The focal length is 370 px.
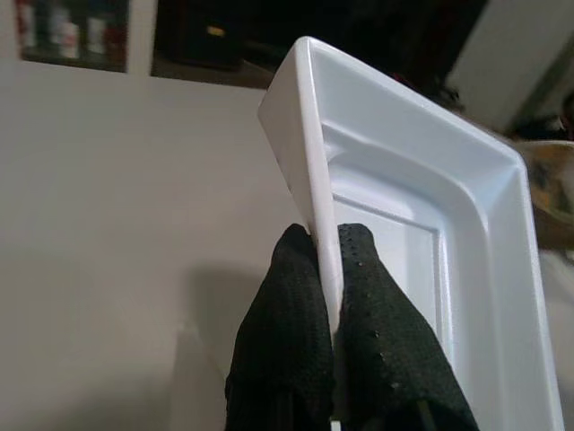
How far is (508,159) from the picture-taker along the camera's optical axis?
147 mm

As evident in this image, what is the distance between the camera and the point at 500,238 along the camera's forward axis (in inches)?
5.71

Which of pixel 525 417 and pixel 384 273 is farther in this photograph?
pixel 525 417

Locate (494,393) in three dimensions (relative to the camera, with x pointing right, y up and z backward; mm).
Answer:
(72, -63, -128)

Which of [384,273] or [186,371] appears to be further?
[186,371]

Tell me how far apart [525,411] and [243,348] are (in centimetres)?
11.1

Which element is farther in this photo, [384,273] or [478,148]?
[478,148]

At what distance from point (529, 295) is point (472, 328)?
25mm

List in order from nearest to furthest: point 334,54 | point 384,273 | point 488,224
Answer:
point 384,273 → point 334,54 → point 488,224

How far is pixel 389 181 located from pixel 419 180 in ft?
0.043

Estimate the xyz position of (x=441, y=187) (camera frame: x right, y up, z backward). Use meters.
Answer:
(0.061, 0.011, -0.148)

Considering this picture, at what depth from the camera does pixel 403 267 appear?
0.135 m

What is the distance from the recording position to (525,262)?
13.5cm

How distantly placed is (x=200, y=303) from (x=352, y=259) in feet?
0.623

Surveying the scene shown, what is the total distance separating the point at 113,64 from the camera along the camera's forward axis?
92.8 centimetres

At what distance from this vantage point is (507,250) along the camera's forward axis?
14.1cm

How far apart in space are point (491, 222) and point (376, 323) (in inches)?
4.45

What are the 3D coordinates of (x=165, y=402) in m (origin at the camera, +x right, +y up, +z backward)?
(-0.064, -0.096, -0.185)

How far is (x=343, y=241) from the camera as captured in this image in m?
0.077

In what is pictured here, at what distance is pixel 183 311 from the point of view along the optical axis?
0.232m

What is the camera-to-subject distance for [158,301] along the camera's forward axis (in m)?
0.232

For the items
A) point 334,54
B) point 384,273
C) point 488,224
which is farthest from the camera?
point 488,224
